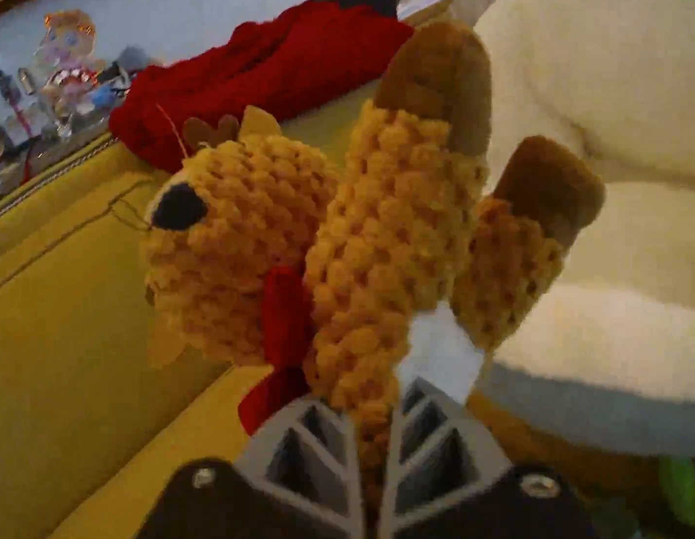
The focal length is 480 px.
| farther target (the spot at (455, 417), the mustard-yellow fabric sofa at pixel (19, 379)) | The mustard-yellow fabric sofa at pixel (19, 379) |
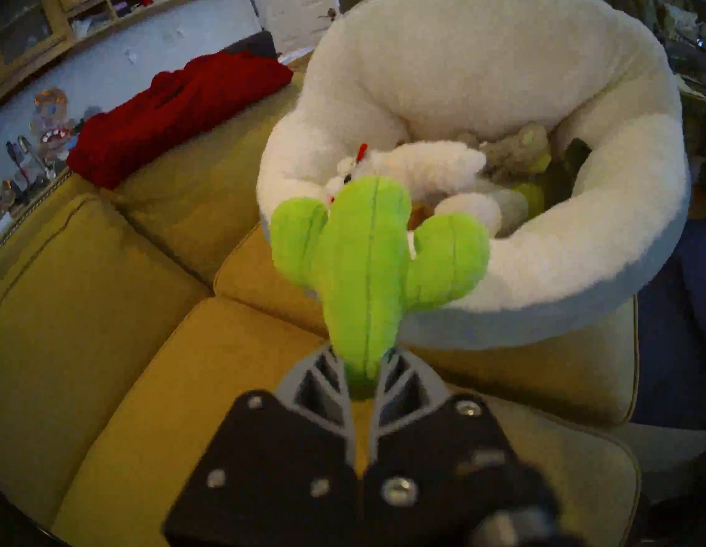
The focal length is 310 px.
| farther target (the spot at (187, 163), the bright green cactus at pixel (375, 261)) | The spot at (187, 163) |
